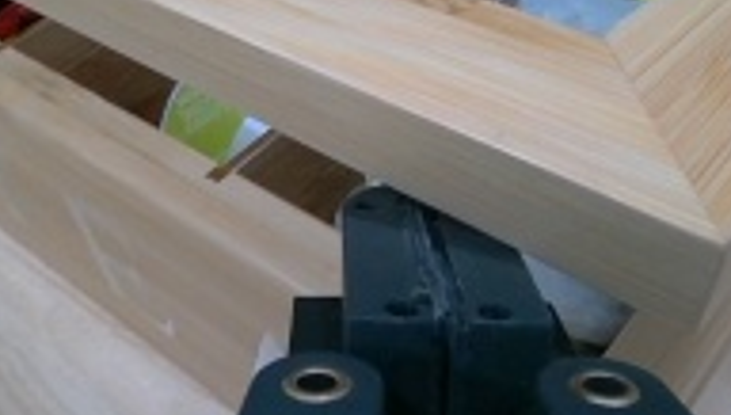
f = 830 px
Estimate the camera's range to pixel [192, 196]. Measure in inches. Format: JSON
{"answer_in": 5.3}
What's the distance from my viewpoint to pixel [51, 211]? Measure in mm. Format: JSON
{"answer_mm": 189}
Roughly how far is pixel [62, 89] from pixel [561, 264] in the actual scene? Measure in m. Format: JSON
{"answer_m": 0.113}
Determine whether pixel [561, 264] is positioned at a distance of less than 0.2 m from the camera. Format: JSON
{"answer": true}
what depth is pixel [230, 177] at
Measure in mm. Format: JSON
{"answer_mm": 137}
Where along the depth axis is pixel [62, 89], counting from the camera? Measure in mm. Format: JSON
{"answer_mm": 159}
